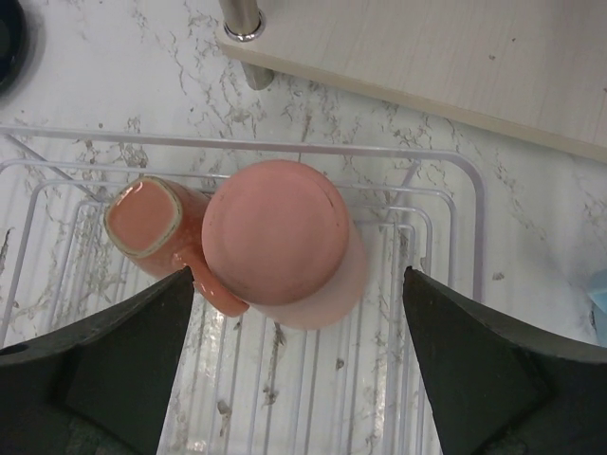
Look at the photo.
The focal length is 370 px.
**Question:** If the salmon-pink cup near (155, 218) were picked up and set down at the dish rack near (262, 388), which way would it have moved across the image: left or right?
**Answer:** right

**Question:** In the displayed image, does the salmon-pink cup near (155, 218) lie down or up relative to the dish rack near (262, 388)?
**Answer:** up

